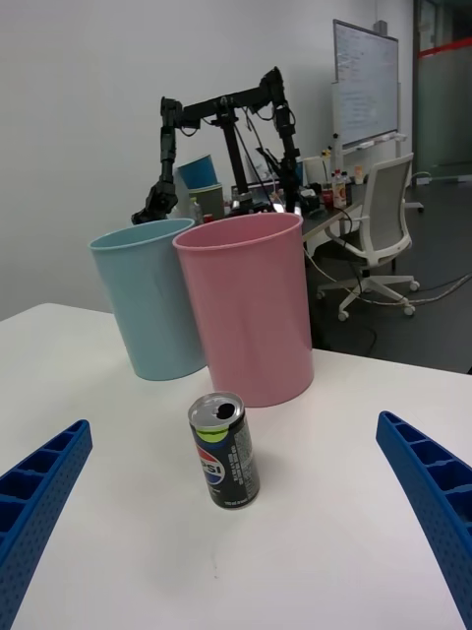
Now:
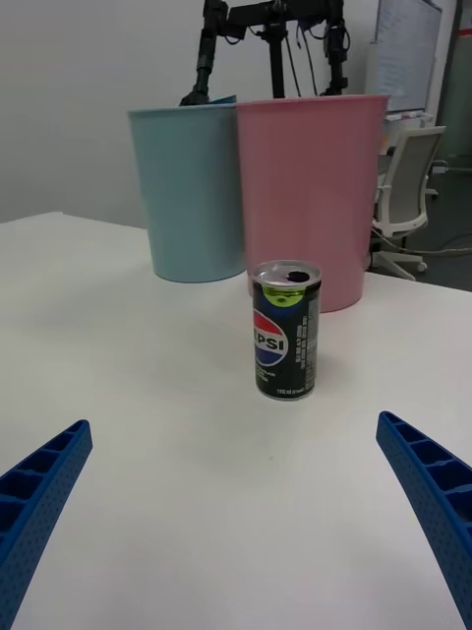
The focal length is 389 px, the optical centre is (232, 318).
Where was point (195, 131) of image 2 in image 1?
[146, 259]
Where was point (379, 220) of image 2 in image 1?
[362, 249]
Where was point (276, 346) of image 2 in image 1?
[215, 471]
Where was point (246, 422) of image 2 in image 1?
[198, 537]
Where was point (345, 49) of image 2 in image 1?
[292, 124]
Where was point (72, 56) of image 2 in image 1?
[53, 148]
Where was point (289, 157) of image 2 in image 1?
[220, 288]
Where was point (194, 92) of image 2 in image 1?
[160, 182]
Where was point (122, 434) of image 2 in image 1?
[96, 560]
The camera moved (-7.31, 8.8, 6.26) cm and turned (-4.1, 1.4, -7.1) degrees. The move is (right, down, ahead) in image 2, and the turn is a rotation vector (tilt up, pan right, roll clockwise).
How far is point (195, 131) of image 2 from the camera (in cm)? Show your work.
Same point in image 1: (146, 259)
Lens distortion: small
Without the rotation = (146, 259) rotated by (4.1, -1.4, 7.1) degrees = (145, 219)
Disparity in y = 219 - 131 = 88 px
Pixels from centre = 219 - 318 = -99 px
Depth = (focal length · move down - pixels from centre · move ahead) / disparity = (389 · 8.8 - (-99) · 6.26) / 88 = (3423.2 - (-619.74)) / 88 = 4042.94 / 88 = 45.9 cm
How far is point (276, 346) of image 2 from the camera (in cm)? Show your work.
Same point in image 1: (215, 471)
Lens distortion: small
Without the rotation = (215, 471) rotated by (4.1, -1.4, 7.1) degrees = (189, 436)
Disparity in y = 436 - 346 = 90 px
Pixels from centre = 436 - 318 = 118 px
Depth = (focal length · move down - pixels from centre · move ahead) / disparity = (389 · 8.8 - 118 · 6.26) / 90 = (3423.2 - 738.68) / 90 = 2684.52 / 90 = 29.8 cm
